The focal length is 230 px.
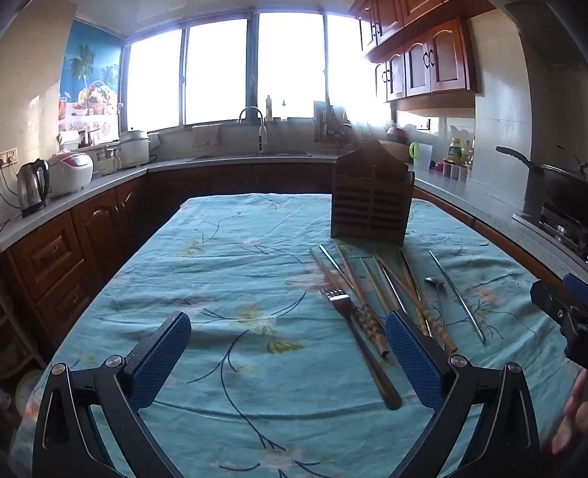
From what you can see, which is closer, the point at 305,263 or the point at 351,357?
the point at 351,357

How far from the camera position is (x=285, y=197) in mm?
661

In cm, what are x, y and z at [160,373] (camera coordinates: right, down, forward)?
(-5.1, 5.1, 6.8)

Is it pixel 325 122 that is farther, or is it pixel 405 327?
pixel 325 122

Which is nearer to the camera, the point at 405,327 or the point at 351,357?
the point at 405,327

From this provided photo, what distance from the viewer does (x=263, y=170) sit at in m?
1.330

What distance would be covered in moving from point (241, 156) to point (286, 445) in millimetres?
1471

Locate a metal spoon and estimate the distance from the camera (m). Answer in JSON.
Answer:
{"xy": [436, 284], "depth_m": 0.284}

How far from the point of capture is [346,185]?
1.267 ft

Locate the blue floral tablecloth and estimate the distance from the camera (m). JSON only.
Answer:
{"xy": [237, 283], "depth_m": 0.292}

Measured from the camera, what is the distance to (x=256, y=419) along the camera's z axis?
5.23 inches

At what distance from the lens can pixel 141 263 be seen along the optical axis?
12.58 inches

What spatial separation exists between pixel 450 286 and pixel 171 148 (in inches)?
81.17

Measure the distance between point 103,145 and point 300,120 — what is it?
1.554 meters

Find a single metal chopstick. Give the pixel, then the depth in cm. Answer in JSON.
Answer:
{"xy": [458, 296], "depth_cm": 25.8}

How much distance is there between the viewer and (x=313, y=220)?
51.0 centimetres

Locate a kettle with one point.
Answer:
(30, 186)

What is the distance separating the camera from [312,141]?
1739mm

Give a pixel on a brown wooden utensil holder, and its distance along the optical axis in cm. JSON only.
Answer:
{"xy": [371, 202], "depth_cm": 38.5}

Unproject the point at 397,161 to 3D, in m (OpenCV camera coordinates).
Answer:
(0.197, -0.147, 0.400)

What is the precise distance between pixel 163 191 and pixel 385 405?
60.91 inches

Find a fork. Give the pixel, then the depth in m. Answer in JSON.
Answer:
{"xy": [349, 317], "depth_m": 0.238}

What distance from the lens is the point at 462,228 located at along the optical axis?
0.492 metres
